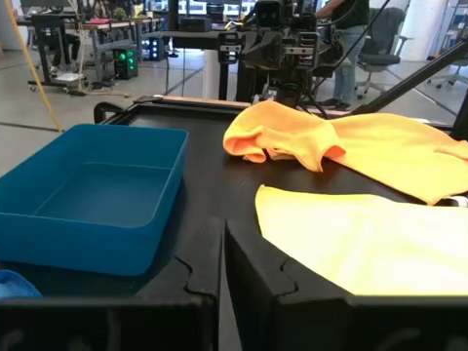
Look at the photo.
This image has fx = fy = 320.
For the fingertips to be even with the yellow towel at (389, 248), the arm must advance 21.5 centimeters.
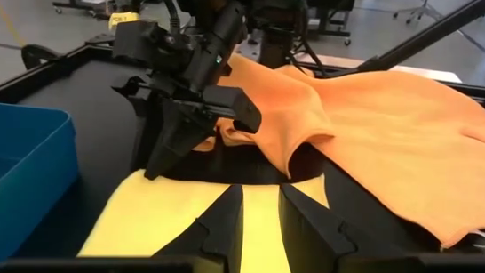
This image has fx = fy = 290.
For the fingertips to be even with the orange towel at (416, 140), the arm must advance 25.2 centimeters.
